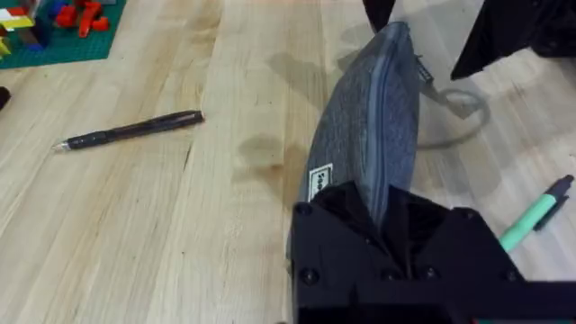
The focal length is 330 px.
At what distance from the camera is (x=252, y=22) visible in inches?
17.24

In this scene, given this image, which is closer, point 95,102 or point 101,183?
point 101,183

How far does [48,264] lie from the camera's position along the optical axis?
250 millimetres

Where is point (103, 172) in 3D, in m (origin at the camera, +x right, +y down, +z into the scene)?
(-0.167, 0.007, 0.300)

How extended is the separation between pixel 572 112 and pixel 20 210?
520 millimetres

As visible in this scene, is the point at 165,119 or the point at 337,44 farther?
the point at 337,44

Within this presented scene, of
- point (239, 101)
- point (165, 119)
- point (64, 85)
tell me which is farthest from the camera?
point (64, 85)

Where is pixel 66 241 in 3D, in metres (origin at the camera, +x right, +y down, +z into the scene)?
(-0.175, 0.061, 0.261)

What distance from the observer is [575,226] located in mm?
254

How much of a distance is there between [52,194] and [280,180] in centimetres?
20.0

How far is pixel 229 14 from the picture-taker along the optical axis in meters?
0.451

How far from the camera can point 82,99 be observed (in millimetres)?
360

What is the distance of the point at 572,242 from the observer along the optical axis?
0.246 metres

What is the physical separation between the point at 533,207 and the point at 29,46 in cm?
56.2

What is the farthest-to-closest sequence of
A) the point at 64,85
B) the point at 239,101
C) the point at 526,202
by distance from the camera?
the point at 64,85, the point at 239,101, the point at 526,202

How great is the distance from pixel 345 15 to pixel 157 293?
39.8 cm

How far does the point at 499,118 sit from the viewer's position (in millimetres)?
323

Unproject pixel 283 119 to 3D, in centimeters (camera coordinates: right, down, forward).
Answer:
(-0.2, -4.7, 33.2)

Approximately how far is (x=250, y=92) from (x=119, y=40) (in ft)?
0.680

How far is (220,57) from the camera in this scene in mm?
396

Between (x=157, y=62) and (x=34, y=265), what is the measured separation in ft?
0.817

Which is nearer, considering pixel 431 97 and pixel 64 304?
pixel 64 304

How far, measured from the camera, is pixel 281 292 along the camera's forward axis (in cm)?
23.2
